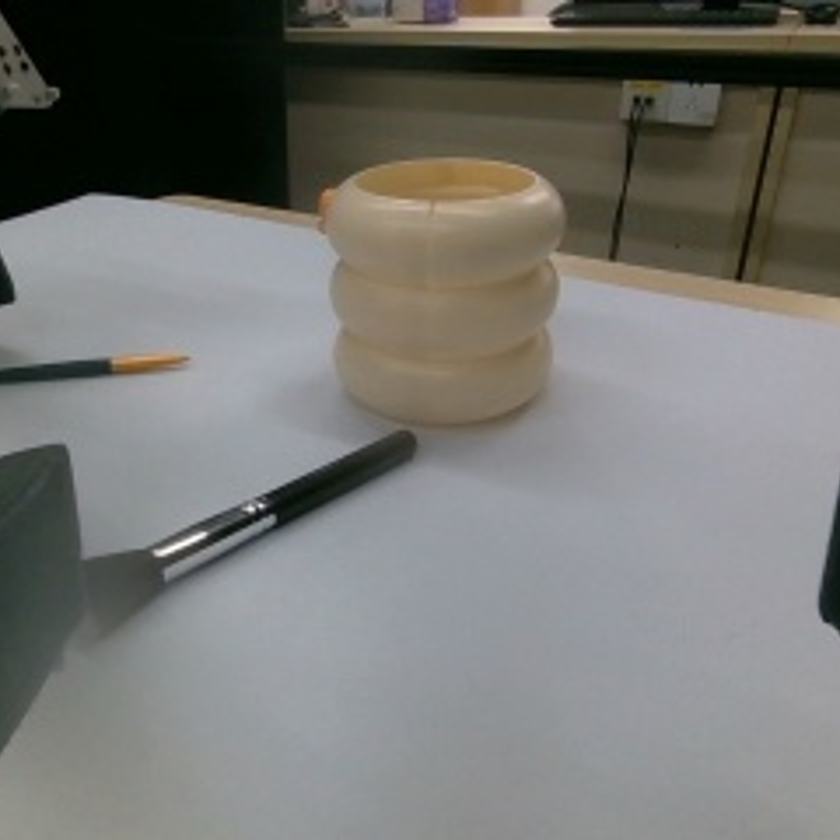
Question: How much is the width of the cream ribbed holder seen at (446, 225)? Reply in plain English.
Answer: The breadth of the cream ribbed holder seen at (446, 225) is about 96 mm.

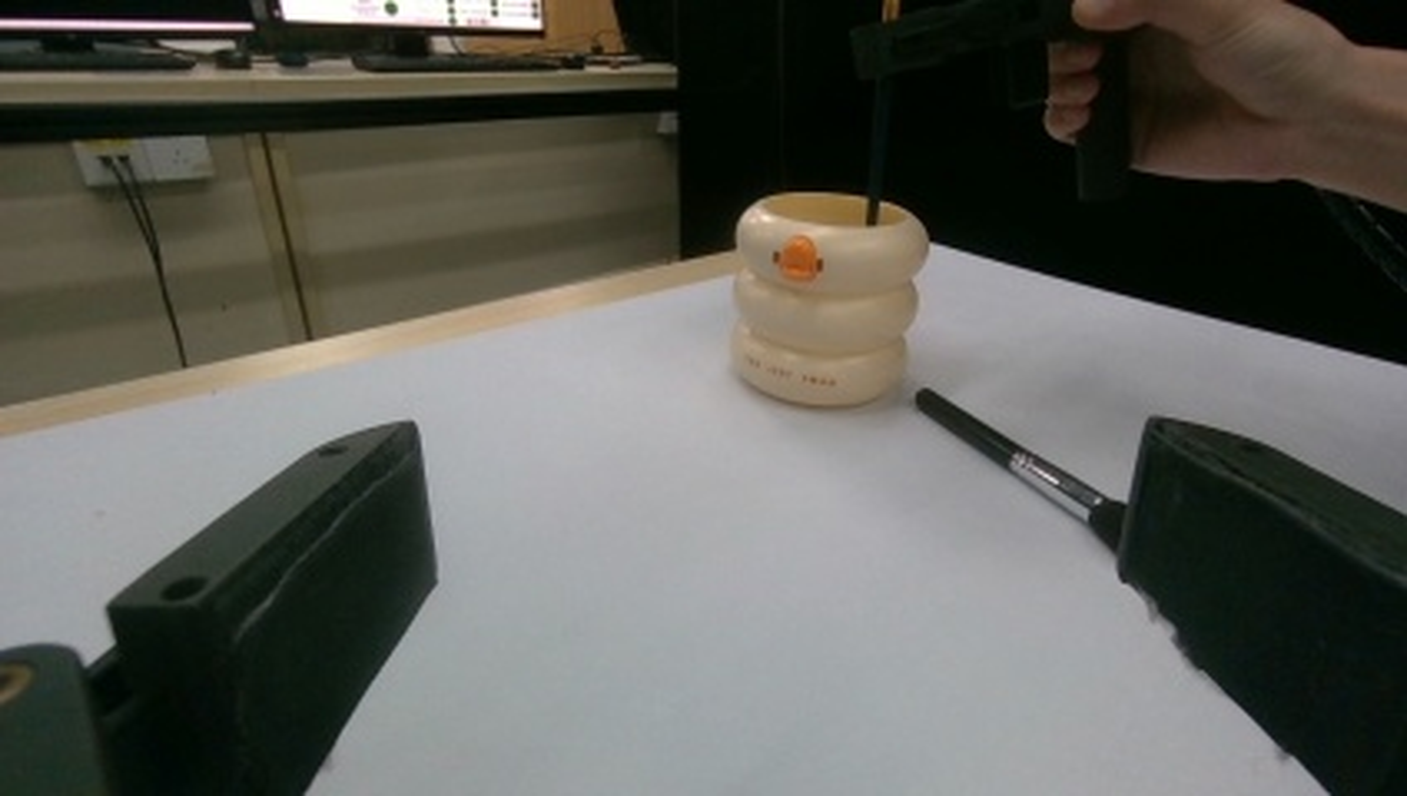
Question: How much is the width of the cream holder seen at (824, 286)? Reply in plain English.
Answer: The breadth of the cream holder seen at (824, 286) is about 97 mm.

